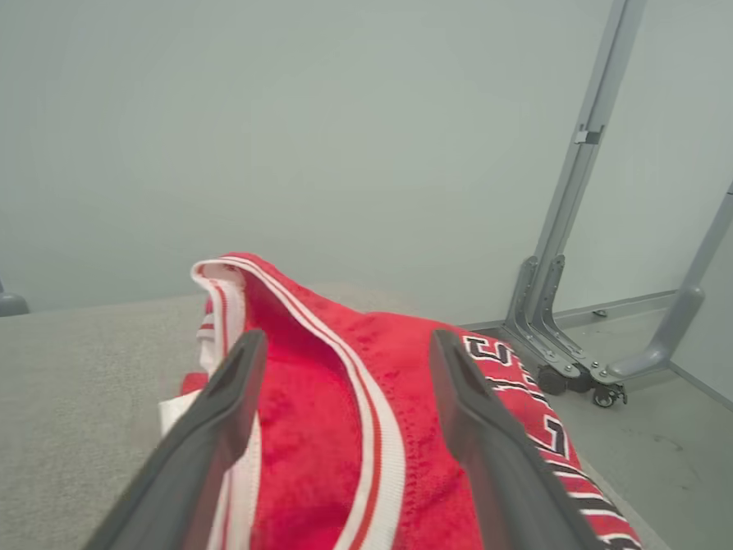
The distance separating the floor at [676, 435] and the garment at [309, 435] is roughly 898 mm.
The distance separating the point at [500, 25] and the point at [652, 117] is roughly 435 mm.
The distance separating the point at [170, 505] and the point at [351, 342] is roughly 142 mm.
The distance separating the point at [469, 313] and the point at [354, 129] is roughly 507 mm.
